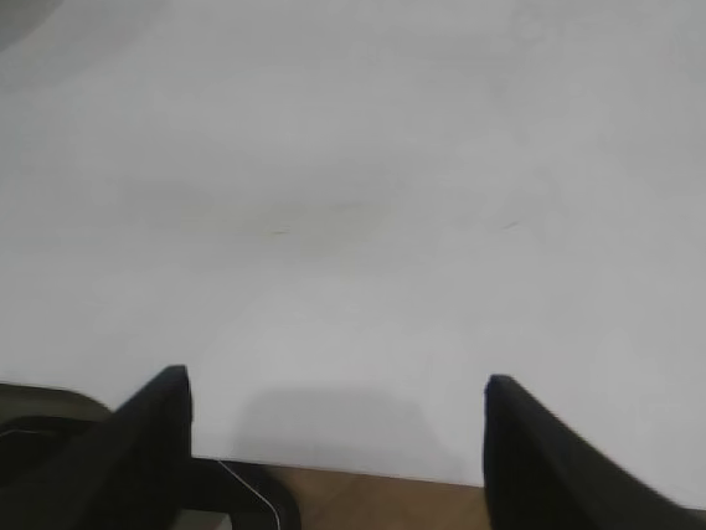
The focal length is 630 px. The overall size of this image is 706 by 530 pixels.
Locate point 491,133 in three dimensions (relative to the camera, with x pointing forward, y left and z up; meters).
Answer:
(0.322, -0.070, 0.067)

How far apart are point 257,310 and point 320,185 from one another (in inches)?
2.74

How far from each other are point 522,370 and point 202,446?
14.2 cm

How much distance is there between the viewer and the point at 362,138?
0.321 m

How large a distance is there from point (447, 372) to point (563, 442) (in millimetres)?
189

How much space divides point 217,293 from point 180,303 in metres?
0.017

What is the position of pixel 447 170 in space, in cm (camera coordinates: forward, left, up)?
(31.5, -4.7, 4.7)

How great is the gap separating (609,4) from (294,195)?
0.202 metres

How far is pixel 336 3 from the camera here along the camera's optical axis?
1.133 feet

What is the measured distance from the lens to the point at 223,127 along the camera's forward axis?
1.056 ft

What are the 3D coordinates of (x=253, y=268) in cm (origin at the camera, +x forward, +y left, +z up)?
(29.7, 4.7, -0.2)

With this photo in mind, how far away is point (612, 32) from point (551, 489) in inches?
12.39

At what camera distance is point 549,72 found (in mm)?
334

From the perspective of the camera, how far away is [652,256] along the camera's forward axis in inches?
11.89

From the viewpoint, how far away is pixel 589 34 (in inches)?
13.42

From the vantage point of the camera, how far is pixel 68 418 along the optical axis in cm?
28.0

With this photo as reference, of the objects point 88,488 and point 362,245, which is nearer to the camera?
point 88,488

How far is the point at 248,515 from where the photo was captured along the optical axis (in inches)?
25.77

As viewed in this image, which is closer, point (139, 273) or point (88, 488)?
point (88, 488)

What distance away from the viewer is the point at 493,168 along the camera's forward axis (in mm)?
316
